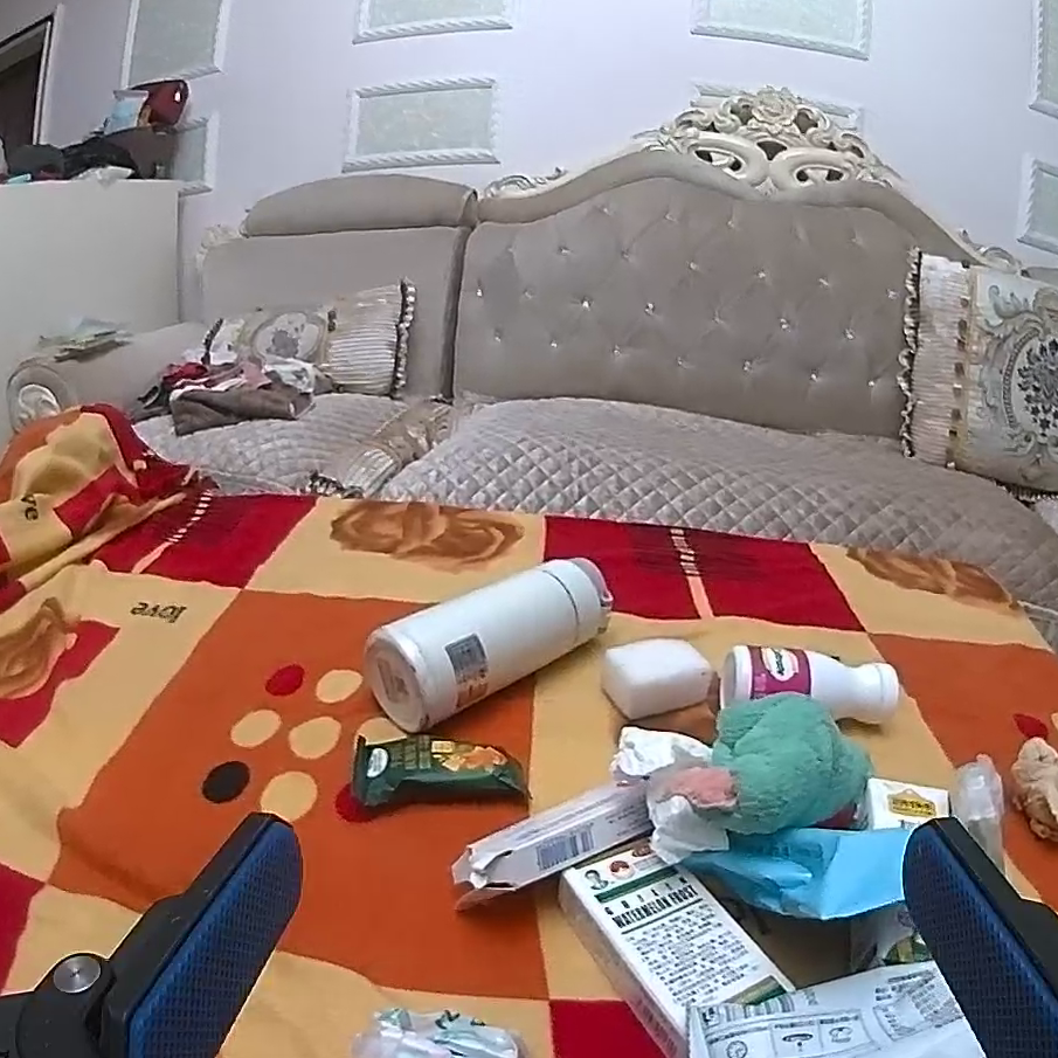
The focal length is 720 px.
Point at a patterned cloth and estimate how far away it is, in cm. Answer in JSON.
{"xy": [116, 663], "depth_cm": 43.9}
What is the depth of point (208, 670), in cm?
44.5
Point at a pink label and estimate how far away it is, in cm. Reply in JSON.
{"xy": [778, 669], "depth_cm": 41.9}
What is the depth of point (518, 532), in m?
0.683
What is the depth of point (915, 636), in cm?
55.9
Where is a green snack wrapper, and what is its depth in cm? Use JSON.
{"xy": [408, 769], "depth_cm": 35.8}
